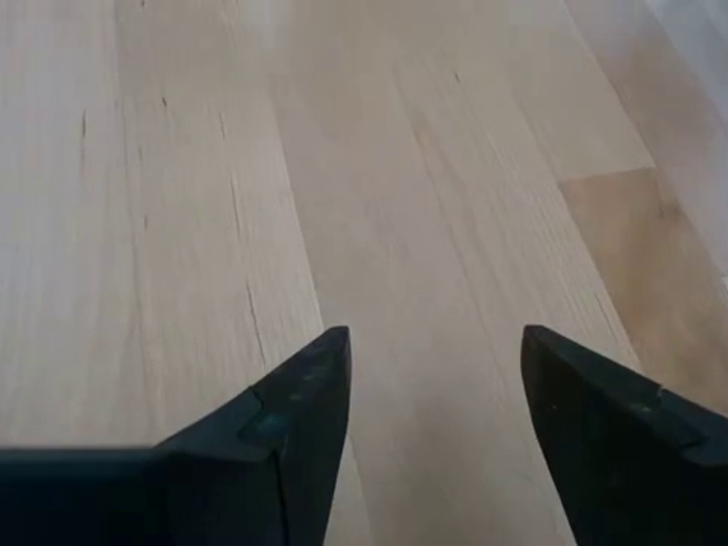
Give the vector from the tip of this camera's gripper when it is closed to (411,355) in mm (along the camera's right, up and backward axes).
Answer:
(-1, -5, -33)

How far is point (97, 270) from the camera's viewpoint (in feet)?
0.45

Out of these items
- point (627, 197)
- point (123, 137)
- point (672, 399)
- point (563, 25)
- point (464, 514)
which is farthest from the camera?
point (563, 25)

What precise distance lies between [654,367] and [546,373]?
8.6 cm

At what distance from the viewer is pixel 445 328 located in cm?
14.7

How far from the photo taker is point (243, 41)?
182mm

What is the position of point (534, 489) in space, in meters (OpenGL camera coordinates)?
(0.046, -0.058, -0.131)

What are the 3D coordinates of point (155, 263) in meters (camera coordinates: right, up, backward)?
(-0.058, 0.003, -0.141)

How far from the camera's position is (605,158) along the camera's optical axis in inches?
7.40

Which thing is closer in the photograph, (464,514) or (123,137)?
(464,514)

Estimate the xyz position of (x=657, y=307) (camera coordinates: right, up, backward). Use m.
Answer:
(0.100, -0.012, -0.162)

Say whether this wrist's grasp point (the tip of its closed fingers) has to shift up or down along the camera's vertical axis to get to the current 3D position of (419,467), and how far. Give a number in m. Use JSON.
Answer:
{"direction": "down", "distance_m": 0.033}

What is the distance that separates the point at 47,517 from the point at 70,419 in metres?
0.10

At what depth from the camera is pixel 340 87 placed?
0.592 feet

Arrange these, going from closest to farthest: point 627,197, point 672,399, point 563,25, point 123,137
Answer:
point 672,399
point 123,137
point 627,197
point 563,25

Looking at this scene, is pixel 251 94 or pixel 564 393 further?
pixel 251 94

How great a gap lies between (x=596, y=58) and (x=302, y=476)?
0.22 metres

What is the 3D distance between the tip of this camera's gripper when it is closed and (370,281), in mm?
45

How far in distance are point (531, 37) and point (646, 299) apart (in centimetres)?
12.4

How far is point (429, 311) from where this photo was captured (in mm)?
148

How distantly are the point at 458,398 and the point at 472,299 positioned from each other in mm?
31

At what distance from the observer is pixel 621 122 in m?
0.20

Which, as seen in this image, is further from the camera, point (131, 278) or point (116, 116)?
point (116, 116)

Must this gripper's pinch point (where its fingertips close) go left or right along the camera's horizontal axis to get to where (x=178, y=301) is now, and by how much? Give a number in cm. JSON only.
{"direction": "left", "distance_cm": 6.6}

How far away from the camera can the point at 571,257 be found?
16.5 centimetres

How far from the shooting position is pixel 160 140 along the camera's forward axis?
158 mm
